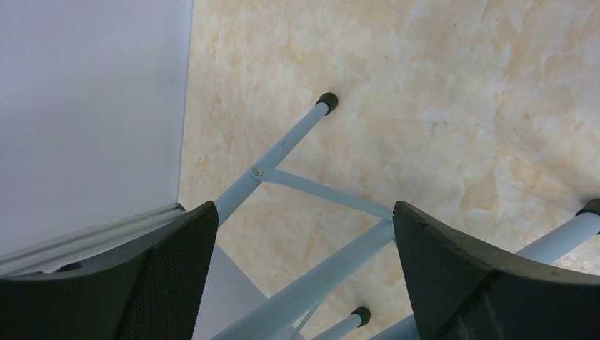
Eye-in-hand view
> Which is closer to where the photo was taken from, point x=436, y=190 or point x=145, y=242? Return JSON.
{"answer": "point x=145, y=242"}
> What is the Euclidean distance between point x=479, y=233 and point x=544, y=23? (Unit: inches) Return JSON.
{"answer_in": 6.4}
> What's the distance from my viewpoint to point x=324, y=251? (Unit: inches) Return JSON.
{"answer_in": 15.2}
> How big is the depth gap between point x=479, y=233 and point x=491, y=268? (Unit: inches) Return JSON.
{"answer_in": 7.3}
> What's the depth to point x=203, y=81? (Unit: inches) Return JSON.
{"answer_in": 19.2}
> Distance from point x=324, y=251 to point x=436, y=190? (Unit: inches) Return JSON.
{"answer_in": 6.6}
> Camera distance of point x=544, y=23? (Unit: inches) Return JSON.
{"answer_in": 7.9}
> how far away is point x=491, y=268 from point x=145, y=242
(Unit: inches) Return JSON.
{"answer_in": 3.8}
